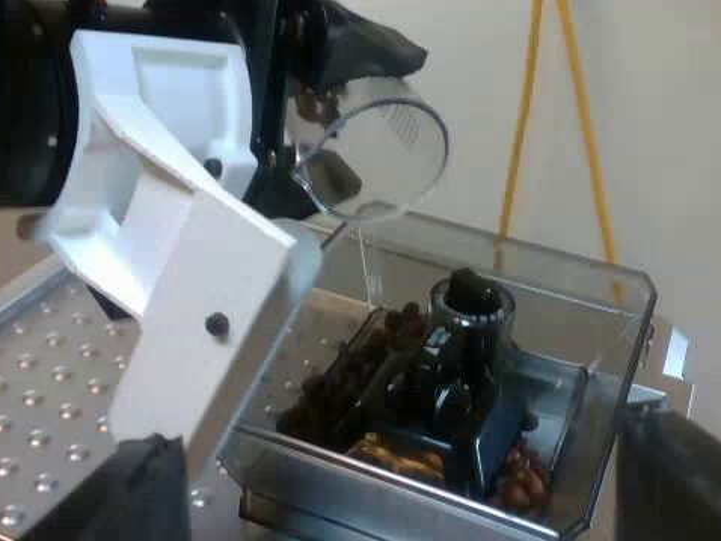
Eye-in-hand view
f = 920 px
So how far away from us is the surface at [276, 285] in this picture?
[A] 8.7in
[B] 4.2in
A
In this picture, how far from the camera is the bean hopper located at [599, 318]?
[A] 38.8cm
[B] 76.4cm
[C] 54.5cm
A
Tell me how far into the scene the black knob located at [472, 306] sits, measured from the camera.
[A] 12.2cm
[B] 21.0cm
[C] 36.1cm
C
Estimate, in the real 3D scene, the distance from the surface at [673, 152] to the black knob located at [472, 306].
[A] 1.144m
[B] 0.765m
B
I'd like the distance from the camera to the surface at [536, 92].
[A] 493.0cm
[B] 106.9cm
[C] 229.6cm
B
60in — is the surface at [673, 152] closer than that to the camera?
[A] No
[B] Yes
B
